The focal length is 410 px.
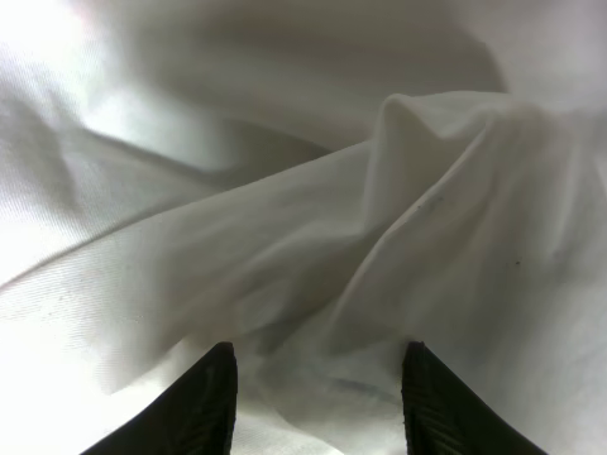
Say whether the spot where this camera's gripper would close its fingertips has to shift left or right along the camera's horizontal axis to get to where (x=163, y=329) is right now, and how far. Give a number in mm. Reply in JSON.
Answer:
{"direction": "left", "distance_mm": 39}

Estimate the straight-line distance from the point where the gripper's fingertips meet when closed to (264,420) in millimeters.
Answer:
23

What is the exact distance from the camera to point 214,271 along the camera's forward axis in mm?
104

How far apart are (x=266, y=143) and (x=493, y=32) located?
0.076 metres

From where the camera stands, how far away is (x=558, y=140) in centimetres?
10.9

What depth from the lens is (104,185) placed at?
4.38 inches

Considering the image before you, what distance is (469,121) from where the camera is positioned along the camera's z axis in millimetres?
103

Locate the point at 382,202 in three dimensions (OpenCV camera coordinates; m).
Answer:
(0.020, -0.006, 0.103)

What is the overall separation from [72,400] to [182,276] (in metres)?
0.044

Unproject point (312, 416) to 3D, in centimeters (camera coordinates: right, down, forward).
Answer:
(0.3, 4.8, 10.4)

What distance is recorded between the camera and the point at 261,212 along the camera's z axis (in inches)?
4.11

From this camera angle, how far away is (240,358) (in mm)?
106

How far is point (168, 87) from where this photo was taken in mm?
116

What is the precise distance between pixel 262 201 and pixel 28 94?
0.071 metres

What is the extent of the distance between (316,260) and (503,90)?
3.04 inches

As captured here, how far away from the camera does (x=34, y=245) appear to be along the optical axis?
10.9cm

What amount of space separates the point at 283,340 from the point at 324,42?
0.086m

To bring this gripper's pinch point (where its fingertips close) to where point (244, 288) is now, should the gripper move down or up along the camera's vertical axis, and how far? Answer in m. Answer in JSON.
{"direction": "up", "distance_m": 0.019}

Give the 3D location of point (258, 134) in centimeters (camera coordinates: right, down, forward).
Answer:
(-1.3, -2.7, 11.8)

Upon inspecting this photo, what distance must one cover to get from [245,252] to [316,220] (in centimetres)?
1.9

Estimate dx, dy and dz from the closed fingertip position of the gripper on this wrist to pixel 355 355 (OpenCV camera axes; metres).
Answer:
(0.010, -0.002, 0.009)

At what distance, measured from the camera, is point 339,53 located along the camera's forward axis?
12.0 cm
